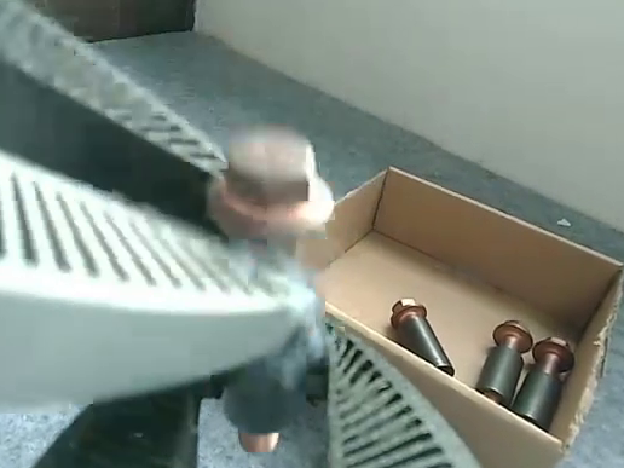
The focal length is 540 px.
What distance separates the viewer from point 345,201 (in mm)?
327

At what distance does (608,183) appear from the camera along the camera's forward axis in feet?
1.43

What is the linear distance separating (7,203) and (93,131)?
0.100 feet

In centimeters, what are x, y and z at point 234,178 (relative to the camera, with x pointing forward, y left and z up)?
(8.4, 1.2, 0.9)

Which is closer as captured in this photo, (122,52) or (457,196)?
(457,196)

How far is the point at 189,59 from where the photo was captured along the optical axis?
631 millimetres

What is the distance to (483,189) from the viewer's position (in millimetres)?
465

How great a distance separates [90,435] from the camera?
0.08m

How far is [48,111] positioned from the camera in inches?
3.56

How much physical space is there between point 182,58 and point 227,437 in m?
0.50

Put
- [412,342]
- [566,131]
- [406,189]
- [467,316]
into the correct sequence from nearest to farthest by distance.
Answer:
[412,342] → [467,316] → [406,189] → [566,131]

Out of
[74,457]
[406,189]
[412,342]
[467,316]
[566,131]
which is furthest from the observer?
[566,131]

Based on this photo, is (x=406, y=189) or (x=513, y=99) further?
(x=513, y=99)

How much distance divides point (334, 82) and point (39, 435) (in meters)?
0.46

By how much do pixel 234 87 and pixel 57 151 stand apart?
1.676 feet

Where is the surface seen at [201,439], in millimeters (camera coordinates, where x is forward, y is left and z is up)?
(236, 48, -88)

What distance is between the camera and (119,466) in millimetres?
80

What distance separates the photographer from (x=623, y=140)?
418mm

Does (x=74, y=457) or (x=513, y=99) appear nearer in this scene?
(x=74, y=457)

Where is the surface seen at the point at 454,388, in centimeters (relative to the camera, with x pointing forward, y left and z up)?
(21.3, -5.5, -6.0)

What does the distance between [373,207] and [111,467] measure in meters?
0.30

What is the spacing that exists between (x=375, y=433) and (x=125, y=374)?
42 millimetres

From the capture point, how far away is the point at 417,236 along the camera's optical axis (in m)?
0.37
